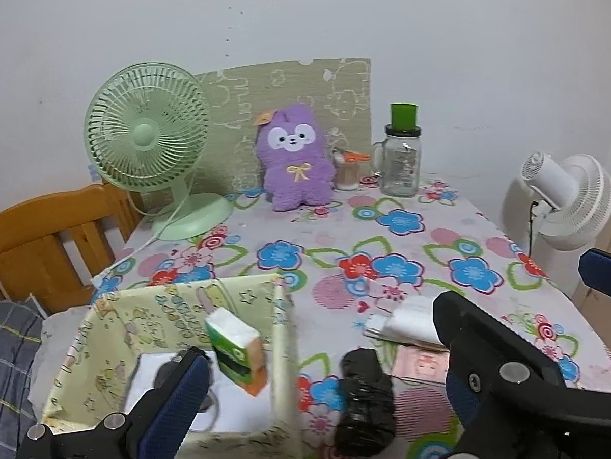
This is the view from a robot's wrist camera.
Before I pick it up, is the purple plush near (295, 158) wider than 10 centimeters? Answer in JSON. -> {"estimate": true}
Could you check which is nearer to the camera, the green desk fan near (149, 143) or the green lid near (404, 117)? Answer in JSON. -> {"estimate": "green desk fan"}
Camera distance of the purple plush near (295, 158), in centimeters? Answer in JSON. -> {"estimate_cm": 56}
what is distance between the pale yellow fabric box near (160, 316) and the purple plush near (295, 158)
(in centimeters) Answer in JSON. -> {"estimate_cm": 39}
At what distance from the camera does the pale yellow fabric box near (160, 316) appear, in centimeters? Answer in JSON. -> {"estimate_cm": 28}
